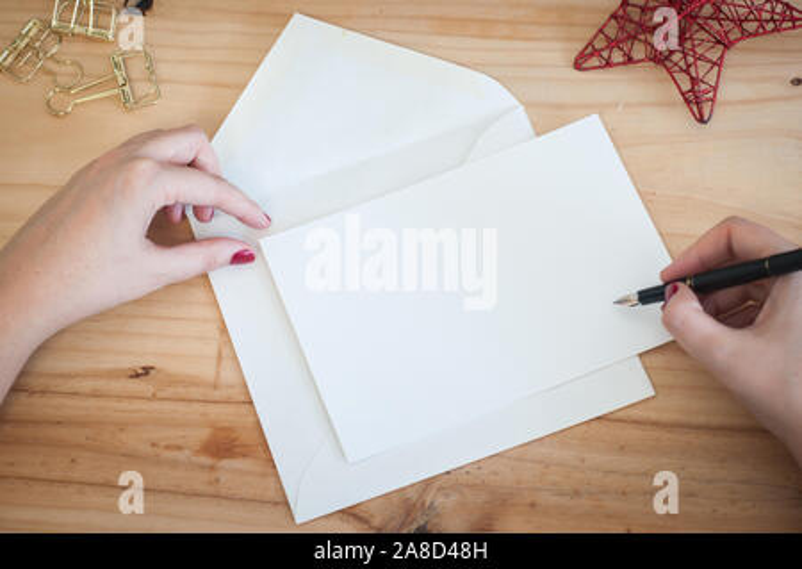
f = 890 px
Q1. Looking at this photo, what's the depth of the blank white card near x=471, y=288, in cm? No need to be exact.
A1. 42cm

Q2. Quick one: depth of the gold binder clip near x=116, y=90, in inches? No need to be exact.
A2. 18in

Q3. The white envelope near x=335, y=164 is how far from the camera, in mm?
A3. 448mm

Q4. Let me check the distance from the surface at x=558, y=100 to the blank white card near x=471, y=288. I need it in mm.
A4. 109mm

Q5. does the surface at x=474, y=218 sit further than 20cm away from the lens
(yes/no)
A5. yes

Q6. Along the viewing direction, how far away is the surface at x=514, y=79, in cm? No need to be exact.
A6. 45cm

